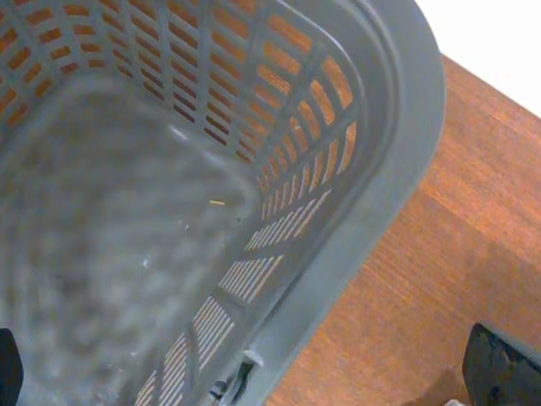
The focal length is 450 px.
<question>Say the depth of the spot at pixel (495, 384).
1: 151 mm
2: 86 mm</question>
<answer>2</answer>
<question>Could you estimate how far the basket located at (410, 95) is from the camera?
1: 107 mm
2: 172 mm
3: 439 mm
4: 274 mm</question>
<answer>2</answer>
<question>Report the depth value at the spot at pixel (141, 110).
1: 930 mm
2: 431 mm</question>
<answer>2</answer>
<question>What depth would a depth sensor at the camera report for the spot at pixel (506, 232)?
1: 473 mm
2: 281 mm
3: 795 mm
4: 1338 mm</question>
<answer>1</answer>
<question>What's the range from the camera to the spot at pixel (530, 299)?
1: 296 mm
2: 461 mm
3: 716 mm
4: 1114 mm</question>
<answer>2</answer>
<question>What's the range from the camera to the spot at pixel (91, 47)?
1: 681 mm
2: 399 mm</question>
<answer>2</answer>
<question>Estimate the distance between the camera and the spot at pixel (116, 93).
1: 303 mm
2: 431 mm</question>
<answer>2</answer>
